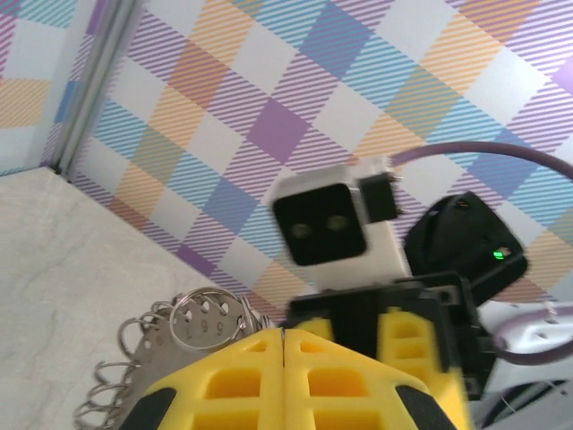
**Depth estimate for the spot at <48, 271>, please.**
0.488 meters.

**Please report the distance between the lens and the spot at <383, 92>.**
0.585 meters.

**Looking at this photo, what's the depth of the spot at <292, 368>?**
0.070 meters.

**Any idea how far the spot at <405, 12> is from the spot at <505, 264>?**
0.473 meters.

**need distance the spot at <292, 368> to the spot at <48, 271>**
0.534 meters.

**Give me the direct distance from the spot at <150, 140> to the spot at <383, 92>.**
0.443 meters.

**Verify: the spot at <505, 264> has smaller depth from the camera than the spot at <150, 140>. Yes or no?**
Yes.

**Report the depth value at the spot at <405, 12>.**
0.542 meters.

